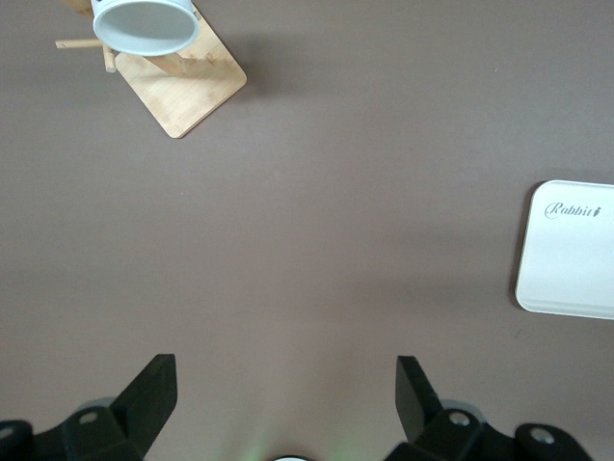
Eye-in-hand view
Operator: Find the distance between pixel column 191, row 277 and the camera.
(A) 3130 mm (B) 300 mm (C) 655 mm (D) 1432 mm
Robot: C
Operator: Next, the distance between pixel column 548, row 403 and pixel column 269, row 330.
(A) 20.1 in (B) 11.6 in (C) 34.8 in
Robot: A
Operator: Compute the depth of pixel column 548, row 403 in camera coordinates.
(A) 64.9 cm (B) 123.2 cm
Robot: A
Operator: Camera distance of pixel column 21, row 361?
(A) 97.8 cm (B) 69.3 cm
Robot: B
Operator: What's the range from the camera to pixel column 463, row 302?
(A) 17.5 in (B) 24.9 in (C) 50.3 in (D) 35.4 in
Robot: B
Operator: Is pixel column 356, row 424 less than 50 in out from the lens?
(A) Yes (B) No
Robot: A
